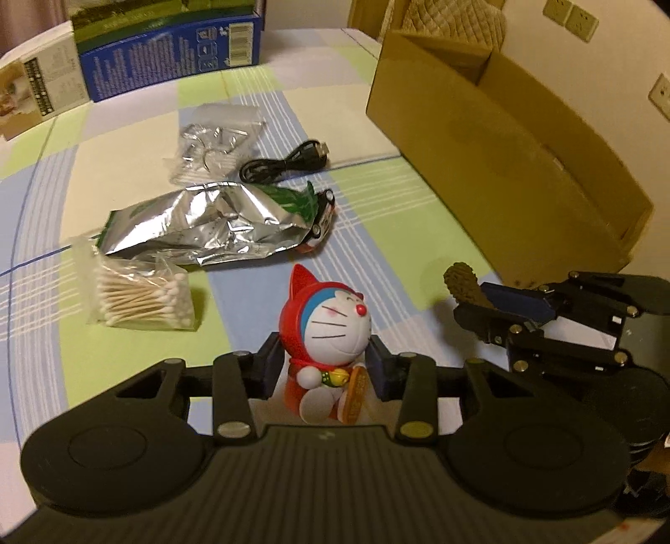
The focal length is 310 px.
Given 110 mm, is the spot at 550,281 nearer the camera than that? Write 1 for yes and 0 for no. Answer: 0
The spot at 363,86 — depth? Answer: 425 mm
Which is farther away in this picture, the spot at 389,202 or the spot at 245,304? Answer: The spot at 389,202
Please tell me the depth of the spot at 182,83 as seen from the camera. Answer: 371 mm
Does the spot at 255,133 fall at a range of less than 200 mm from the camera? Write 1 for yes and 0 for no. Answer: 0
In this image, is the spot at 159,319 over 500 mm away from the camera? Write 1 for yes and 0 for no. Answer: 0
